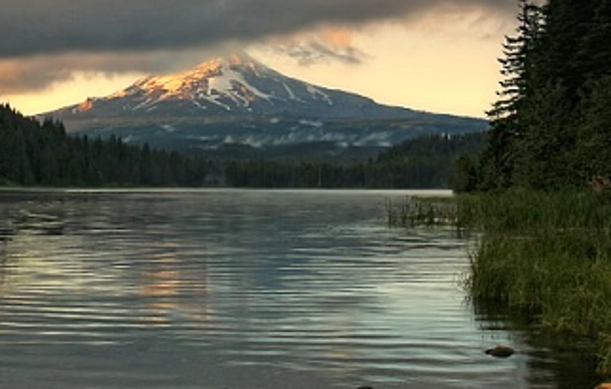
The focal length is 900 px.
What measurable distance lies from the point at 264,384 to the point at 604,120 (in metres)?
48.2

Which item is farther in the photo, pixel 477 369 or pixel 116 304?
pixel 116 304

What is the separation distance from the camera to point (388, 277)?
106ft

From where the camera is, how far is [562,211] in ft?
155

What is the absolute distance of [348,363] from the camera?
1729 centimetres

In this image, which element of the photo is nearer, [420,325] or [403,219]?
[420,325]

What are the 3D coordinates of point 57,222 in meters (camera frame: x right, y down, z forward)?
(-19.26, 2.22, 68.99)

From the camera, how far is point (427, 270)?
3511 centimetres

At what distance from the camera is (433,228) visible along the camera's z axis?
6499cm

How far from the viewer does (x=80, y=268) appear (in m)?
34.4

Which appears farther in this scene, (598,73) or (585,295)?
(598,73)

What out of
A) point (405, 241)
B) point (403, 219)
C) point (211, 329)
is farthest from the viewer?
point (403, 219)

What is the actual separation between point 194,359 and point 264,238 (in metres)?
38.5

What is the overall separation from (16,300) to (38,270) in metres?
8.60

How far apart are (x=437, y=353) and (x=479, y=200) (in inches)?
2093

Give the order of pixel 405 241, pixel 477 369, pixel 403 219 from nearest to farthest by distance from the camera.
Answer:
pixel 477 369, pixel 405 241, pixel 403 219

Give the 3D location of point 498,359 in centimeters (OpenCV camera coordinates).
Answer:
(374, 322, 1795)

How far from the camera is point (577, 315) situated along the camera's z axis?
21591mm

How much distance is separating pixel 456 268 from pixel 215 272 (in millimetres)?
9555

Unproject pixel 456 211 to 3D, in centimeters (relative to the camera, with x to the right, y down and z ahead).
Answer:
(1301, 148, 7936)

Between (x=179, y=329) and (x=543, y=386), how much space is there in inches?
338

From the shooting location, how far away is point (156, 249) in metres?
44.4

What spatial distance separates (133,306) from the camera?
24208 mm
